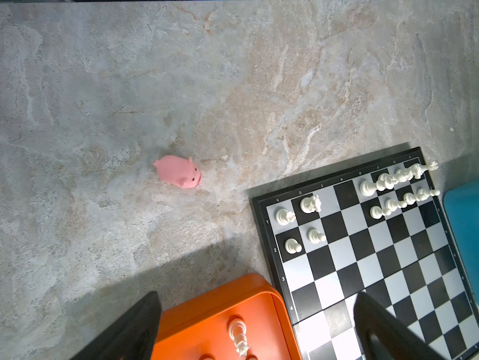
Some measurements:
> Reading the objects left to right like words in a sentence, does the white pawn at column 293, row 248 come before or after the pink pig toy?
after
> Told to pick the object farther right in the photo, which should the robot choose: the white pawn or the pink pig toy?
the white pawn
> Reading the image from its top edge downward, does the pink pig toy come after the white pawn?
no
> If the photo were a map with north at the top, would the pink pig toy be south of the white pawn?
no
